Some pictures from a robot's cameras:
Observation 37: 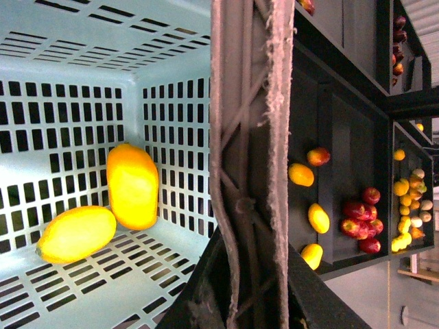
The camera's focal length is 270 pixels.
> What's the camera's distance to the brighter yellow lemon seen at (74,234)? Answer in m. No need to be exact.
0.28
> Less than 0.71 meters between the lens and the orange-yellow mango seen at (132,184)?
Yes.
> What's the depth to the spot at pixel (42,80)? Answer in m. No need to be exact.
0.27
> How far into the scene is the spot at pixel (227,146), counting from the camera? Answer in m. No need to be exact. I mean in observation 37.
0.08
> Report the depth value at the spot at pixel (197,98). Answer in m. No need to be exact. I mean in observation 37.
0.29
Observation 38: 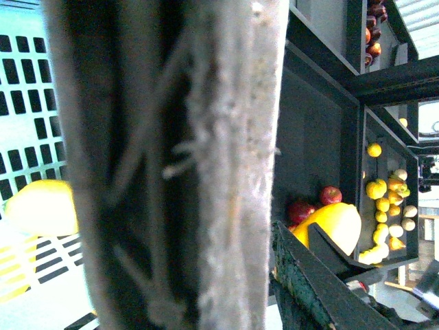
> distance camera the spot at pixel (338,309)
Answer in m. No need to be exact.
0.06
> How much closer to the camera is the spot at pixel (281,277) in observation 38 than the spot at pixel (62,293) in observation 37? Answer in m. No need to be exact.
0.17
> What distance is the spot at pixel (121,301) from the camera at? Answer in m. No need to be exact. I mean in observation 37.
0.25
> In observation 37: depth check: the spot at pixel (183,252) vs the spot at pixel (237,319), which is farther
spot at pixel (183,252)
